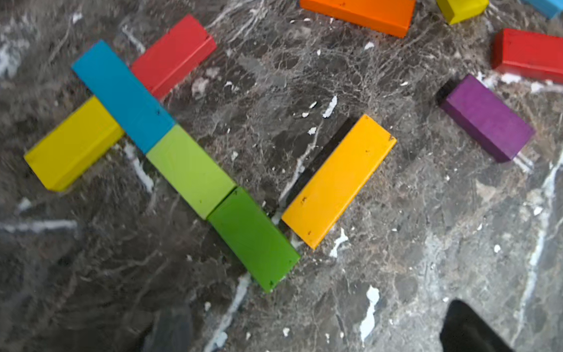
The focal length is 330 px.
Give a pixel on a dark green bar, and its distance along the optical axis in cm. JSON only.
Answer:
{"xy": [254, 237], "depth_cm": 22.6}

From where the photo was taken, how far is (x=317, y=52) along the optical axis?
0.255 m

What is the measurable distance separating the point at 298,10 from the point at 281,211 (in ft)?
0.499

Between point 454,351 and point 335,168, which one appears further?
point 335,168

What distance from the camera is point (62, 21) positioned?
0.914 feet

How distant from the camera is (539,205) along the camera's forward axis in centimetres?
22.5

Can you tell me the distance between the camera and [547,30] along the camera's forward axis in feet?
0.786

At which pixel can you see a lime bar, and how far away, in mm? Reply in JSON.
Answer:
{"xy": [189, 171], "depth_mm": 237}

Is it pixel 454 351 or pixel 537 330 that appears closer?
pixel 454 351

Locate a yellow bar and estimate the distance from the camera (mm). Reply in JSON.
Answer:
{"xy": [73, 142], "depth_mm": 247}

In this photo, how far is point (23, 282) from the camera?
25.1cm

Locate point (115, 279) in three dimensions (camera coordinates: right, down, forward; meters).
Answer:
(-0.110, 0.063, 0.246)

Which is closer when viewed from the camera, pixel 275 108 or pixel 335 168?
pixel 335 168

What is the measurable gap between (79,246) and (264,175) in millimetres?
134

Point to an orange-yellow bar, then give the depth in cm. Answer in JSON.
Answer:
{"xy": [339, 180], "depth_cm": 22.5}

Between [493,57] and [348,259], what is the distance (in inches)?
7.24

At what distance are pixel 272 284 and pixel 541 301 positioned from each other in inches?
6.95

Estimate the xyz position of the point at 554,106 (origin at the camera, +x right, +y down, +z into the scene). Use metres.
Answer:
(0.207, -0.049, 0.232)

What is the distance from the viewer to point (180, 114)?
0.258 metres

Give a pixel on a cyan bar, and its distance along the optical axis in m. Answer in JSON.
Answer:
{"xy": [119, 95], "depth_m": 0.249}

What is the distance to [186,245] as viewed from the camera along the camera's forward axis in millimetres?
245

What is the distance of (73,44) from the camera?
0.902 feet

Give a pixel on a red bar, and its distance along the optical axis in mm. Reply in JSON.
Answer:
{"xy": [175, 56], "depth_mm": 249}
